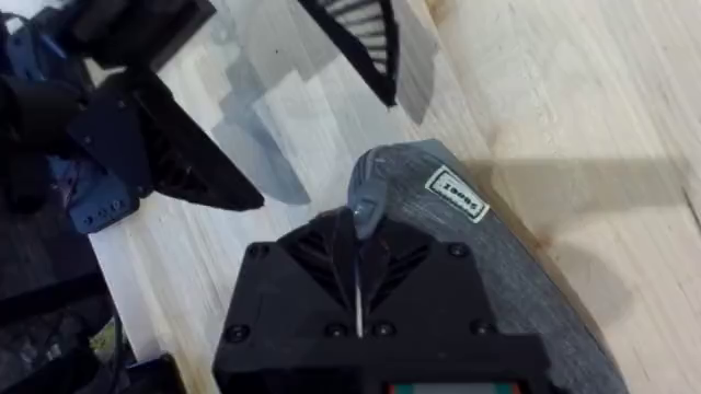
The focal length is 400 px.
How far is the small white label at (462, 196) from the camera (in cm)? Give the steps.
Real size ≈ 3.5 cm
Endpoints: (432, 174), (485, 214)
Apparent size = √((485 − 432)² + (214 − 174)²) = 66 px
Distance = focal length × real size ÷ apparent size = 400 × 3.5 ÷ 66 = 21.2 cm
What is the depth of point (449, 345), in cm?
11.1
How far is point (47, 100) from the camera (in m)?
0.314
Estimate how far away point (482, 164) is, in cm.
27.1
